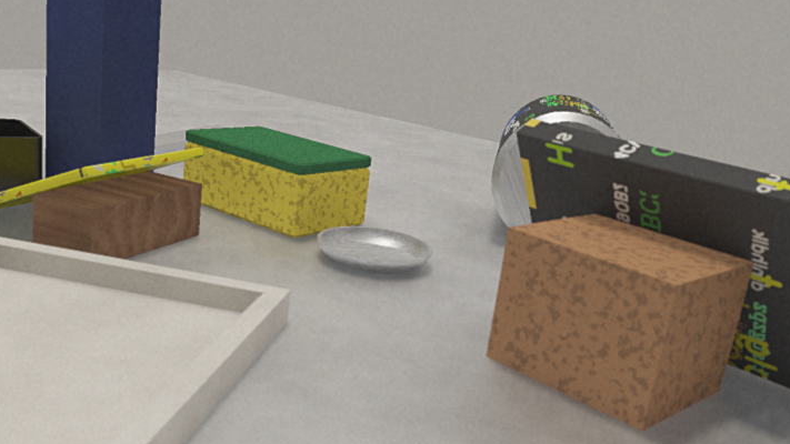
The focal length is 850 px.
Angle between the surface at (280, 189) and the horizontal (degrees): 90
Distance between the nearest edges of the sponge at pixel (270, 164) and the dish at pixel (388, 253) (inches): 0.6
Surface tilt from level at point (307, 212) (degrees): 90
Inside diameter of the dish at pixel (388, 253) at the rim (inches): 2.0
